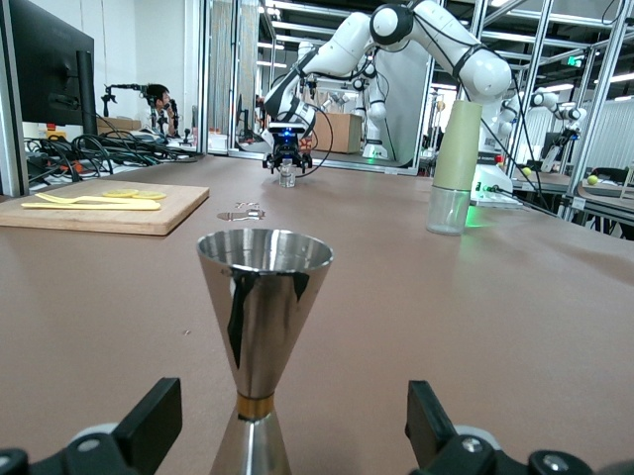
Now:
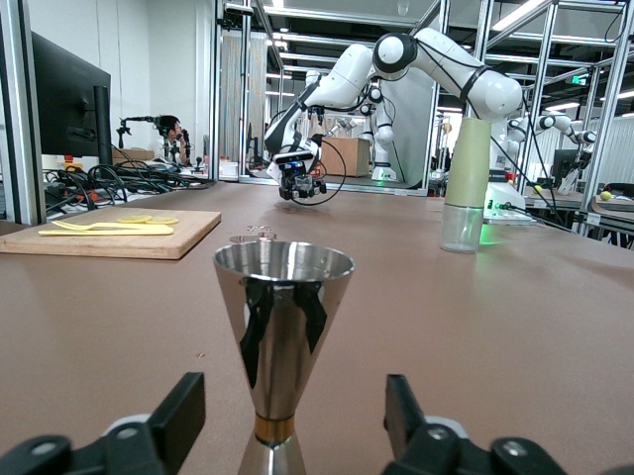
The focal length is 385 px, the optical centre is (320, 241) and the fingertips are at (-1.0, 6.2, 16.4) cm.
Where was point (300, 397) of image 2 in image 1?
[279, 377]
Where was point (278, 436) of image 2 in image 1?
[258, 414]
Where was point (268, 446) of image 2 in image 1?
[249, 422]
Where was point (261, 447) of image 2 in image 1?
[242, 423]
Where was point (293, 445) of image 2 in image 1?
[273, 421]
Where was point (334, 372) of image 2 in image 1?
[317, 351]
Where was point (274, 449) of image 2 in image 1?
[255, 425]
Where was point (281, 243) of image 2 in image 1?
[264, 231]
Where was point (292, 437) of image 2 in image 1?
[272, 414]
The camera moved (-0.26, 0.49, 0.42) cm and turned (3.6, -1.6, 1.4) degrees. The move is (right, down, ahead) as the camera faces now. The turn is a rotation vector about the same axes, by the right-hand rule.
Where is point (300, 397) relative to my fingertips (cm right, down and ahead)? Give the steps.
Match in image 1: (279, 377)
Lens distortion: small
Corrected for the turn = (279, 377) rotated by (-3.6, 1.6, -1.4) degrees = (293, 405)
Shift in y = 405 - 397 = 8 px, too small to triangulate
Estimated depth ≈ 13.5 cm
Right of the camera = (x - centre x) * depth / focal length = (300 - 320) * 13.5 / 385 = -0.7 cm
Down from the camera = (y - centre y) * depth / focal length = (397 - 241) * 13.5 / 385 = 5.5 cm
Offset = (right, down, depth) - fingertips = (-0.7, 5.5, 13.5) - (-1.0, 6.2, 16.4) = (0.3, -0.7, -2.9) cm
If I closed now, would that point be between the fingertips? maybe
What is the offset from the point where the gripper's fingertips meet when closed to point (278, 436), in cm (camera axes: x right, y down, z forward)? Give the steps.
Match in image 1: (258, 414)
Lens distortion: small
Corrected for the turn = (258, 414) rotated by (-3.6, 1.6, -1.4) degrees = (272, 445)
Shift in y = 445 - 436 = 9 px, too small to triangulate
Estimated depth ≈ 14.5 cm
Right of the camera = (x - centre x) * depth / focal length = (278 - 320) * 14.5 / 385 = -1.6 cm
Down from the camera = (y - centre y) * depth / focal length = (436 - 241) * 14.5 / 385 = 7.3 cm
Offset = (right, down, depth) - fingertips = (-1.6, 7.3, 14.5) - (-1.0, 6.2, 16.4) = (-0.6, 1.1, -1.9) cm
If I closed now, would that point be between the fingertips? maybe
